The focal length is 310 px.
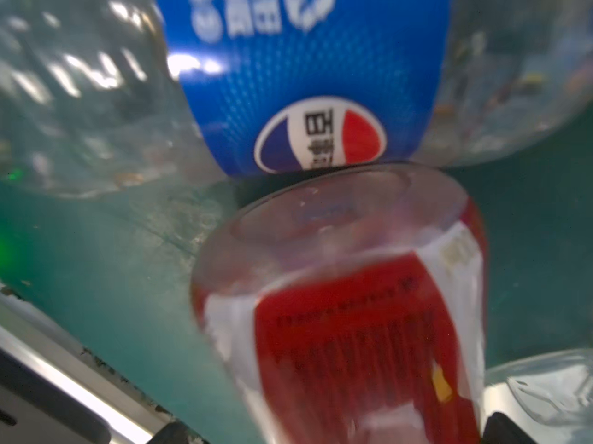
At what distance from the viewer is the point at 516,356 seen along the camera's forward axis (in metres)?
0.136

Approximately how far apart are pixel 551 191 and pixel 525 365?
3.15 inches

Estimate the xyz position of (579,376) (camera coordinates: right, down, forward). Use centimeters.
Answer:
(12.8, 6.4, 12.2)

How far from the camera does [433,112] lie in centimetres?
5.7

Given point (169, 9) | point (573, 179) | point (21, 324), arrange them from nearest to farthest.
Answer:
point (169, 9)
point (573, 179)
point (21, 324)

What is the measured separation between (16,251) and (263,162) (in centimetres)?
11.7

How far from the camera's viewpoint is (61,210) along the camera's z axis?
0.122 metres

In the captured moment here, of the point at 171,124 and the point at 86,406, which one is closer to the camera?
the point at 171,124

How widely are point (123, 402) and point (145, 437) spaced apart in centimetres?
2.1

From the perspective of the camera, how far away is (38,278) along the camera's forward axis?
13.2cm

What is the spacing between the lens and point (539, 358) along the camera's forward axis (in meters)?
0.135

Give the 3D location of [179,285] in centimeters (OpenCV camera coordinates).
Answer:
(-4.6, 2.5, 13.0)

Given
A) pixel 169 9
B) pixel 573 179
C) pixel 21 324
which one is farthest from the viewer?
pixel 21 324

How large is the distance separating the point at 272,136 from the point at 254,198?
0.058 metres

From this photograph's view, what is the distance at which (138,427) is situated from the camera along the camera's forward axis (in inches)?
6.06

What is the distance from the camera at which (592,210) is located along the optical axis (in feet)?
0.371

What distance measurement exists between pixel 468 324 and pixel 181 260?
10.5 cm

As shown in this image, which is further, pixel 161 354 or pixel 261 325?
pixel 161 354

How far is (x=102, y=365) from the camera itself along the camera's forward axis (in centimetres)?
14.4

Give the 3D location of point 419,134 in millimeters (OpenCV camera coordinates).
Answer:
(25, -16, 61)

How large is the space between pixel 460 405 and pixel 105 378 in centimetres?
15.2

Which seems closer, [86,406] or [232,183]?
[232,183]

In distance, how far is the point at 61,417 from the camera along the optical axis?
0.149 metres
